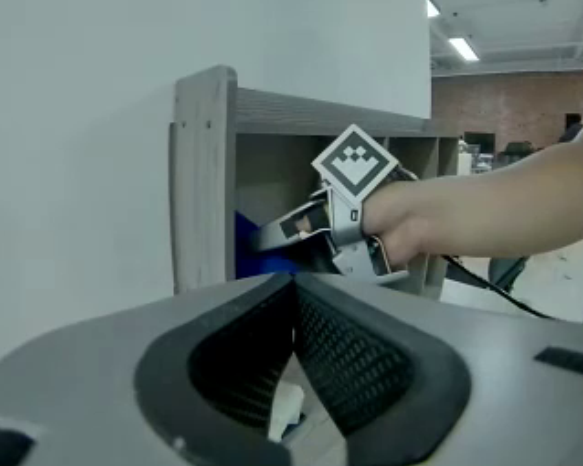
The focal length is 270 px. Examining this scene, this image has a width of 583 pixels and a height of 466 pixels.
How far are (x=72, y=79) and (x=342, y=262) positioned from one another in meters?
0.353

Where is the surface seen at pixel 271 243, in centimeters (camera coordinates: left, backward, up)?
(2.2, -31.7, -1.3)

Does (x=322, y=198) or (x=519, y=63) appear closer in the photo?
(x=322, y=198)

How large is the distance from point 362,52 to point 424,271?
60.9cm

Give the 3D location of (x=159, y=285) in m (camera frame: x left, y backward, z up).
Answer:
(0.177, -0.372, -0.079)

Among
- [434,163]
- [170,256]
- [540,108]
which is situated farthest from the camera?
[540,108]

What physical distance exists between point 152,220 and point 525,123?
5.352m

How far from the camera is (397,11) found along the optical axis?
61.4 cm

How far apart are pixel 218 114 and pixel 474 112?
5.213 metres

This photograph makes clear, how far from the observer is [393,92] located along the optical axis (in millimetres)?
680

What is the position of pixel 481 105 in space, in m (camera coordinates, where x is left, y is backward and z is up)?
(-3.302, -3.798, 1.955)

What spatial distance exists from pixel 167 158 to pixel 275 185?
19.1 centimetres

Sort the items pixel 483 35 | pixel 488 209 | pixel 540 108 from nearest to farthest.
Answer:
pixel 488 209
pixel 483 35
pixel 540 108

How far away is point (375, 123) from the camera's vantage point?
608mm

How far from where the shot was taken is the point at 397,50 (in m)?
0.656

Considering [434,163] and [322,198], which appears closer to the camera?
[322,198]

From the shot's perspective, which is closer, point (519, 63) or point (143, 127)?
point (143, 127)

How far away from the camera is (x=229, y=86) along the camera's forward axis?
0.212 metres

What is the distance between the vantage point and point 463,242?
25.3 centimetres

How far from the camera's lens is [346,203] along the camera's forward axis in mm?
268

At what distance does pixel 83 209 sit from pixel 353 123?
50.4 cm

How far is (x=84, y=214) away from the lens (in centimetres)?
27.9

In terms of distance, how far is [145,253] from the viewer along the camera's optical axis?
34.4 centimetres
